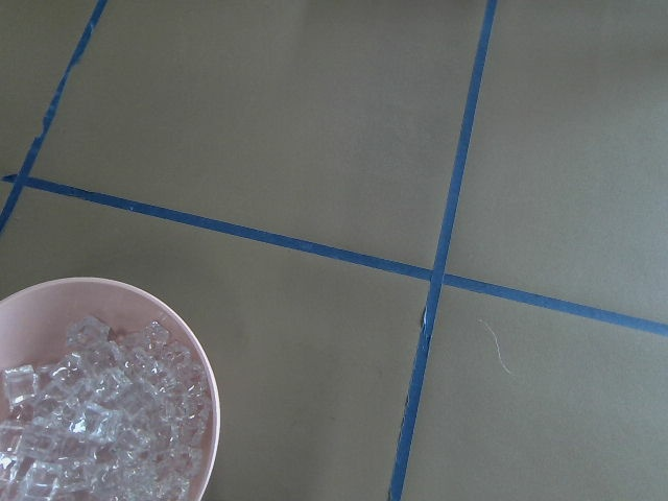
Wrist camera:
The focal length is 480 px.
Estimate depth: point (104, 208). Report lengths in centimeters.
The camera is 45.1 centimeters from point (104, 208).

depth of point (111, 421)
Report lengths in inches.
About 14.2 inches.

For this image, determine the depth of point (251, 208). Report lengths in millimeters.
About 450 millimeters.

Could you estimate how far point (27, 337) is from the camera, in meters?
0.365 meters from the camera.

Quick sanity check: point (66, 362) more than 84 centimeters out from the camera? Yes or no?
No

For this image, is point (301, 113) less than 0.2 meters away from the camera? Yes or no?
No

